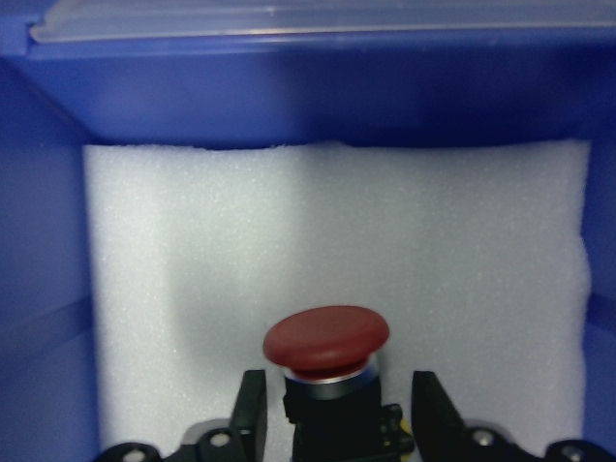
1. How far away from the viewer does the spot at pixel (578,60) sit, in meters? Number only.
0.118
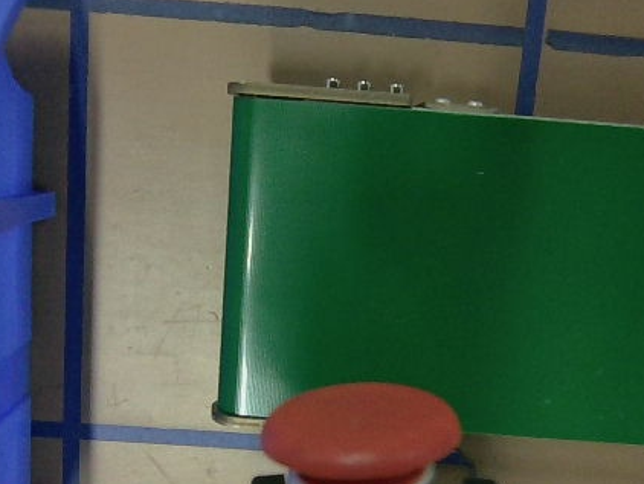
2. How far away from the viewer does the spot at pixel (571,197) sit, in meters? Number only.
0.322
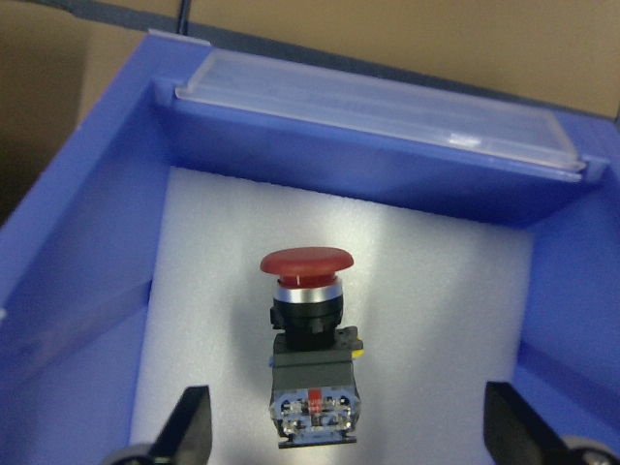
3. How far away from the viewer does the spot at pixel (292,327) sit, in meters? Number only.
0.180
